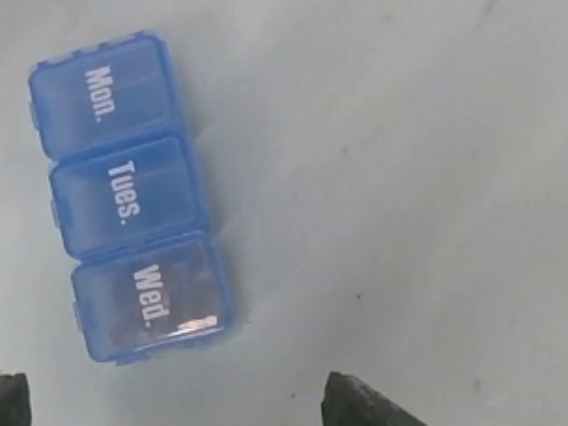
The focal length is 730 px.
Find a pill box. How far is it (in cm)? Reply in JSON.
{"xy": [154, 298], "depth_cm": 19.5}
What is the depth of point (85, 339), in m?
0.197
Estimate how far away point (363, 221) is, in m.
0.209
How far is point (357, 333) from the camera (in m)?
0.206
